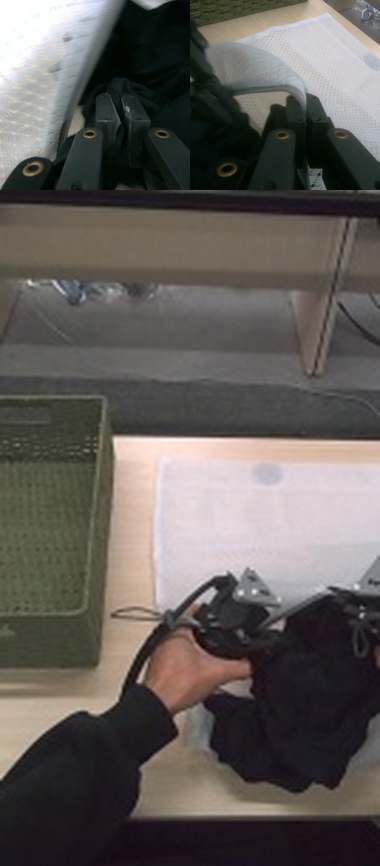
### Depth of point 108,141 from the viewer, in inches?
3.0

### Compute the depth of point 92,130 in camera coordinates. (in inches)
2.9

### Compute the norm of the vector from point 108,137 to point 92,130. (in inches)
0.4

